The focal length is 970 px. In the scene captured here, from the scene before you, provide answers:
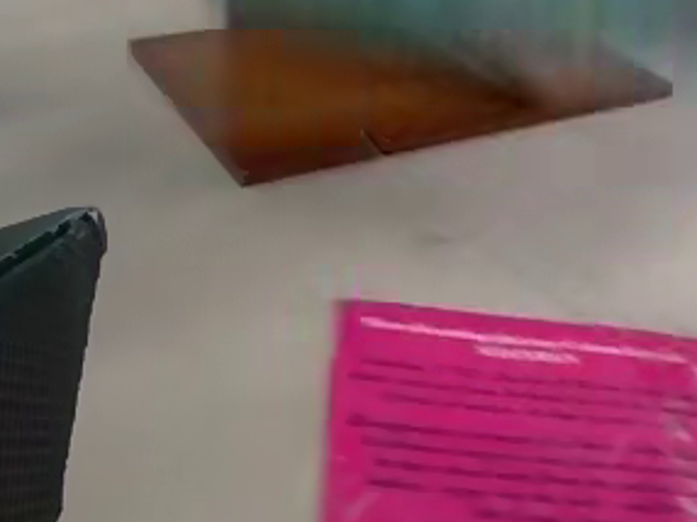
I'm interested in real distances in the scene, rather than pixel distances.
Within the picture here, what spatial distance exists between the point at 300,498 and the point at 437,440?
45mm

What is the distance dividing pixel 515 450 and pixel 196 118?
24.7cm

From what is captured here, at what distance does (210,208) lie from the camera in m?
0.412

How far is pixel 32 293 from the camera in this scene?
83 millimetres

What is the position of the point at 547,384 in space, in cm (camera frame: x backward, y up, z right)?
(-30.9, -3.8, 6.2)

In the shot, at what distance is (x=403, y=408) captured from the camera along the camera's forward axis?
29.4 centimetres

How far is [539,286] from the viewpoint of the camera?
385mm

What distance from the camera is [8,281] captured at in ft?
0.257

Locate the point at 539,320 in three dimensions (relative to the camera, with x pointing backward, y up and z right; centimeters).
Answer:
(-33.4, -2.0, 6.5)

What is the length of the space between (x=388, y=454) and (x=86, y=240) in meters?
0.194

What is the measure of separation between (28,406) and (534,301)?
31.1cm

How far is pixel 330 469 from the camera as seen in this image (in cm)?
27.5

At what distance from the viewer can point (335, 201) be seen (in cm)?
42.3

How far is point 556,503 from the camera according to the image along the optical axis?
0.894ft

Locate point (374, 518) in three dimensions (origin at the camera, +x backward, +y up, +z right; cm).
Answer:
(-26.3, -6.7, 0.7)

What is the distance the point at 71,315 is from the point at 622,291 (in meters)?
0.321

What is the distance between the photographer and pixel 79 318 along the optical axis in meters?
0.095
